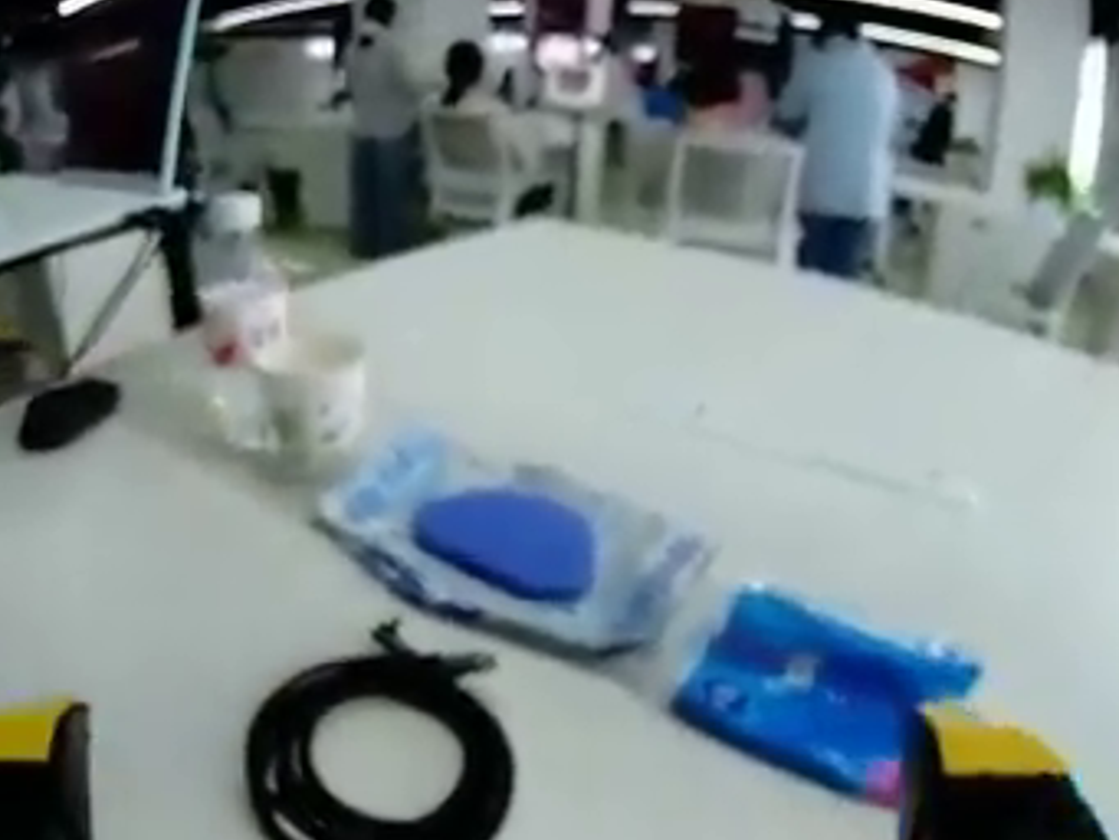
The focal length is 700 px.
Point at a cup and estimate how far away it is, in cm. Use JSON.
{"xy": [310, 375], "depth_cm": 40.8}
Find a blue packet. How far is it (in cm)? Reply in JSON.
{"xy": [799, 687], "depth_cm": 27.8}
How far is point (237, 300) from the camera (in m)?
0.44
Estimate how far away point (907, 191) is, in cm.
250.6
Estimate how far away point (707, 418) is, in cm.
53.9
